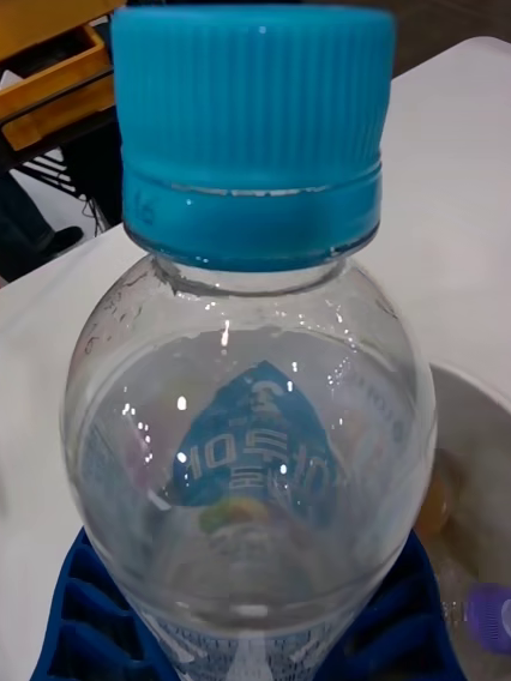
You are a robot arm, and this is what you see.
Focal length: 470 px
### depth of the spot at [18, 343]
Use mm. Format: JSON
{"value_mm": 667}

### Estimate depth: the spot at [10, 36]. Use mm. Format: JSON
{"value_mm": 963}

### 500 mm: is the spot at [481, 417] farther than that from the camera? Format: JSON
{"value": false}

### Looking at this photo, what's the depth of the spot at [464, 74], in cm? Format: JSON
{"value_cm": 81}

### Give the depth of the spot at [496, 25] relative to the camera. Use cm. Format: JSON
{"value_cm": 234}

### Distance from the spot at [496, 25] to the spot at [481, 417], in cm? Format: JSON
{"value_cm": 284}

